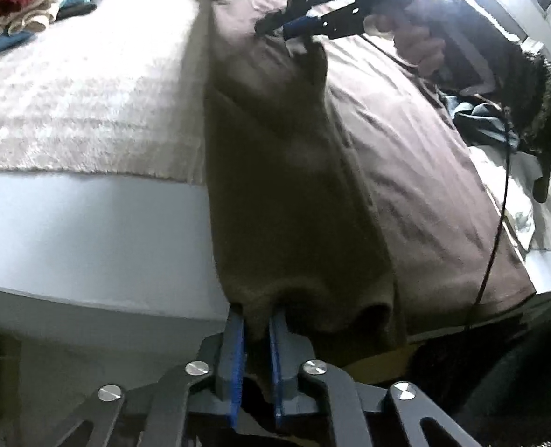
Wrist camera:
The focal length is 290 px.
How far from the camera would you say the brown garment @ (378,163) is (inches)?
9.4
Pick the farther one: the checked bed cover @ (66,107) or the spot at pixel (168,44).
spot at pixel (168,44)
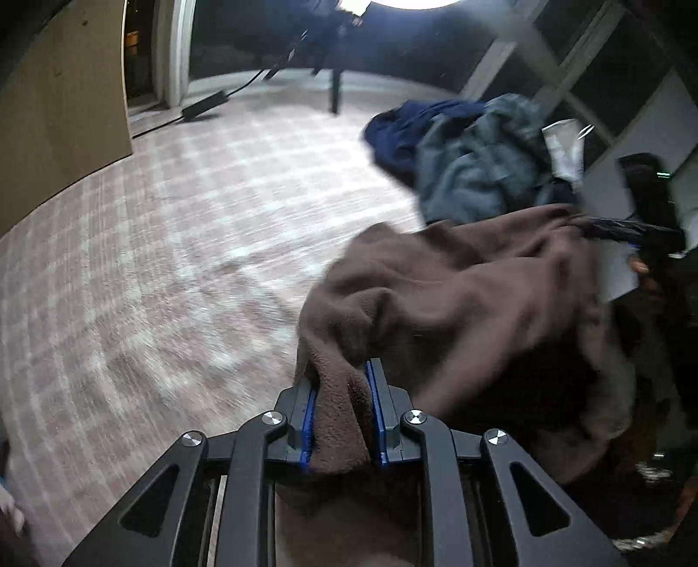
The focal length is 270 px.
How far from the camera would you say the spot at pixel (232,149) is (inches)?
10.5
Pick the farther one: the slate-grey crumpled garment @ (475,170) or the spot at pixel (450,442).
slate-grey crumpled garment @ (475,170)
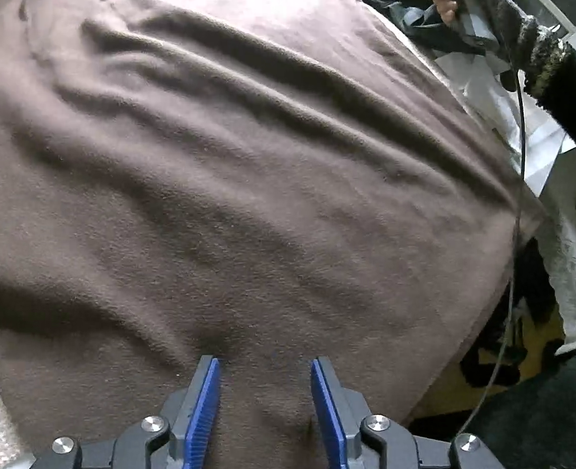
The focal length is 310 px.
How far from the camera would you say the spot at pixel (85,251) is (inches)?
4.4
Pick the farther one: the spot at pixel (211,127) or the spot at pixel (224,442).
spot at pixel (211,127)
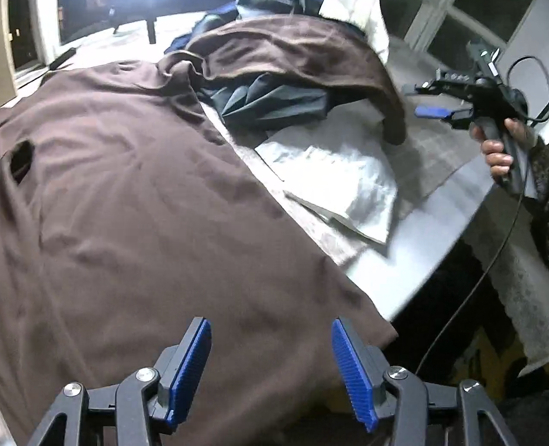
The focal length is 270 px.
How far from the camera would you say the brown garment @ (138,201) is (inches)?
8.3
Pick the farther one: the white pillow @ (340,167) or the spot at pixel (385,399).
white pillow @ (340,167)
